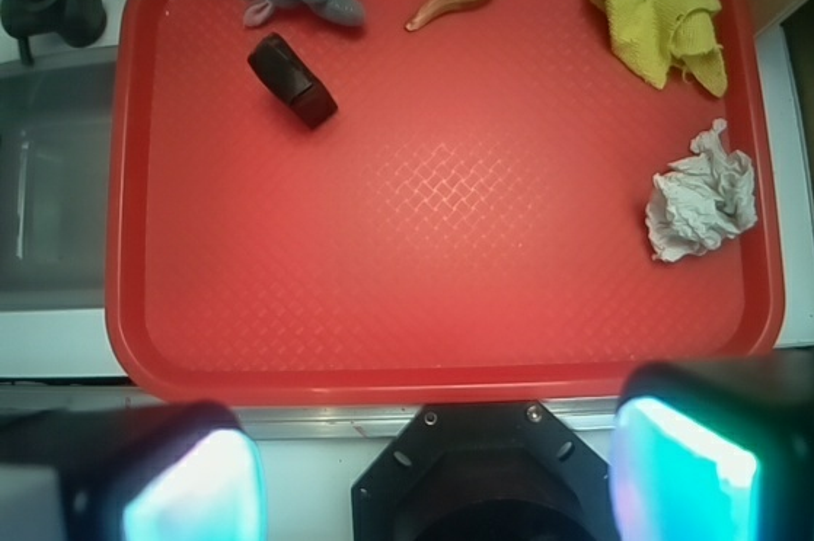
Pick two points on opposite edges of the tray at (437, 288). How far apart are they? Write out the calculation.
True span: about 41.1 cm
Opposite edges: (111, 170), (769, 158)
Apparent span = sqrt((769 - 111)^2 + (170 - 158)^2) = 658 px
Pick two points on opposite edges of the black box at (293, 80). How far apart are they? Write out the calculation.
True span: about 2.5 cm
Opposite edges: (275, 96), (307, 69)
Apparent span = sqrt((307 - 275)^2 + (96 - 69)^2) = 42 px
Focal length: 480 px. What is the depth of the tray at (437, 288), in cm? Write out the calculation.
Distance = focal length * true span / apparent span = 480 * 41.1 / 658 = 30.0 cm
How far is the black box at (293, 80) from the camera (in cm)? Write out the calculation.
Distance = focal length * true span / apparent span = 480 * 2.5 / 42 = 28.6 cm
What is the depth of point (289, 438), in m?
0.294
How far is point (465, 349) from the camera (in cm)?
29.3
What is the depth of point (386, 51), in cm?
30.7
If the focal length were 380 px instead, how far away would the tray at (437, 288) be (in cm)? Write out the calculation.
Distance = focal length * true span / apparent span = 380 * 41.1 / 658 = 23.7 cm
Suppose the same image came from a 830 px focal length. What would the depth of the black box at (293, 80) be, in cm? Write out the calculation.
Distance = focal length * true span / apparent span = 830 * 2.5 / 42 = 49.4 cm
